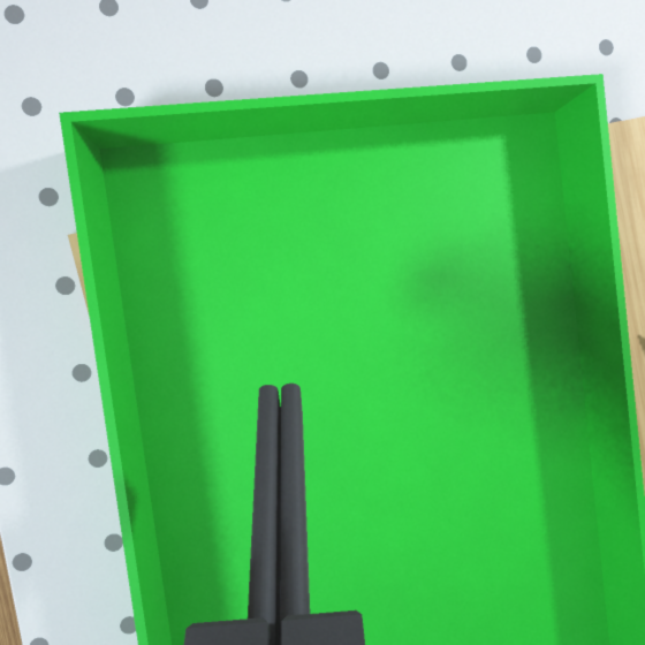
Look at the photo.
Along the camera's viewing axis, the tray at <395, 348> is 21 cm out.
Checking the surface at <176, 118> against the surface at <200, 493>, the one with less depth is the surface at <176, 118>.
Looking through the camera, the surface at <54, 344> is about 20 cm away.
In camera coordinates, the surface at <502, 423> has a depth of 22 cm.
The distance between the lens and the surface at <174, 271> is 20 cm.
Straight-line distance, the surface at <200, 493> to the tray at <395, 348>: 12 cm.
Seen from the camera, the surface at <250, 70> lies at a depth of 20 cm.
The picture puts the surface at <145, 263> at a depth of 20 cm.
